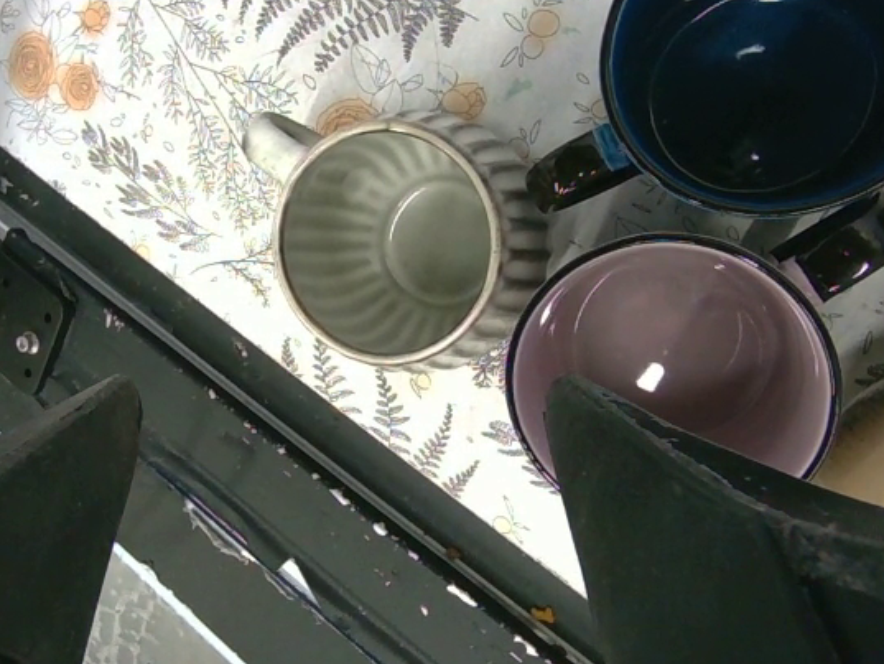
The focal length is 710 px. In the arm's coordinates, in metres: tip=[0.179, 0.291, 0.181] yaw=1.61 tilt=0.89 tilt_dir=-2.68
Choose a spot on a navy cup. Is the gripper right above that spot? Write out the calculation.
Navy cup: pixel (797, 40)
Where the gripper would land: (482, 332)
Gap right in the picture ≈ 0.093 m
Gap up in the picture ≈ 0.100 m
Picture right, in the arm's axes = (cos(yaw), sin(yaw)) = (cos(1.61), sin(1.61)) = (-0.039, 0.999)
Picture up, in the arm's axes = (-sin(yaw), cos(yaw)) = (-0.999, -0.039)
Move = gap right * picture right + gap up * picture up = 0.093 * (-0.039, 0.999) + 0.100 * (-0.999, -0.039) = (-0.104, 0.089) m
New position = tip + move = (0.179, 0.291) + (-0.104, 0.089) = (0.075, 0.380) m
Distance to move = sqrt((-0.104)^2 + 0.089^2) = 0.137 m
Lined up (within 0.02 m)? 0.137 >= 0.02, so no
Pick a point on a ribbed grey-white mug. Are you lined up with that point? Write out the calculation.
Ribbed grey-white mug: pixel (409, 238)
Where the gripper would land: (482, 332)
Gap right in the picture ≈ -0.054 m
Gap up in the picture ≈ 0.032 m
Picture right, in the arm's axes = (cos(yaw), sin(yaw)) = (cos(1.61), sin(1.61)) = (-0.039, 0.999)
Picture up, in the arm's axes = (-sin(yaw), cos(yaw)) = (-0.999, -0.039)
Move = gap right * picture right + gap up * picture up = -0.054 * (-0.039, 0.999) + 0.032 * (-0.999, -0.039) = (-0.030, -0.055) m
New position = tip + move = (0.179, 0.291) + (-0.030, -0.055) = (0.149, 0.236) m
Distance to move = sqrt((-0.030)^2 + (-0.055)^2) = 0.063 m
Lined up (within 0.02 m)? 0.063 >= 0.02, so no
